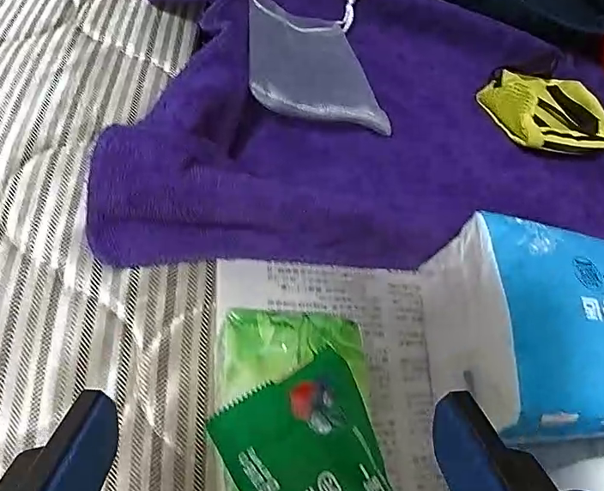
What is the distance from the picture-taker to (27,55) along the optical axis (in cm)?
26.2

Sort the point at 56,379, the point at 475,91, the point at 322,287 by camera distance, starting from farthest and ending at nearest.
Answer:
the point at 475,91 > the point at 322,287 > the point at 56,379

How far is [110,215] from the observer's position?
7.91 inches

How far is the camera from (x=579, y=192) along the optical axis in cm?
31.8

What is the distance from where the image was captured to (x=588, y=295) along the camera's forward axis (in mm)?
189

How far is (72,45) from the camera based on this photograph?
0.276 m

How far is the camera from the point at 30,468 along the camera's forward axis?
77 millimetres

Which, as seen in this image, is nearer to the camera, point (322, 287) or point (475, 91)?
point (322, 287)

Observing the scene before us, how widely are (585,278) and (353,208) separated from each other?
10.2cm

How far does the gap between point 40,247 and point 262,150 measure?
4.54 inches

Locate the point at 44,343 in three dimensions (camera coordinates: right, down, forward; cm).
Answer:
(-9.9, 3.8, 18.3)

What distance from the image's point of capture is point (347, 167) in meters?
0.266

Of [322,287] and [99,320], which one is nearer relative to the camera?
[99,320]

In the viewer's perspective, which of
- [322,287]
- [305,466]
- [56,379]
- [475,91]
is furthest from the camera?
[475,91]

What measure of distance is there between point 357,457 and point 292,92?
17.5 centimetres

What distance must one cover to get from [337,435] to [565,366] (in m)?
0.087

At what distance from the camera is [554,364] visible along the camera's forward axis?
0.555 ft

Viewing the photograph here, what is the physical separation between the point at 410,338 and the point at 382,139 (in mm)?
116

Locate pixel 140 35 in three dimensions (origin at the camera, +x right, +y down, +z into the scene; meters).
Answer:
(-0.098, -0.130, 0.295)

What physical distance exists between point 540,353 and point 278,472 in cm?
9.9

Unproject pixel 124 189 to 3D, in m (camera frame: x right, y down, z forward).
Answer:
(-0.067, -0.022, 0.191)

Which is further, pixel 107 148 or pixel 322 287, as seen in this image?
pixel 322 287

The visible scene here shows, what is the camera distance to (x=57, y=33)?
0.279m
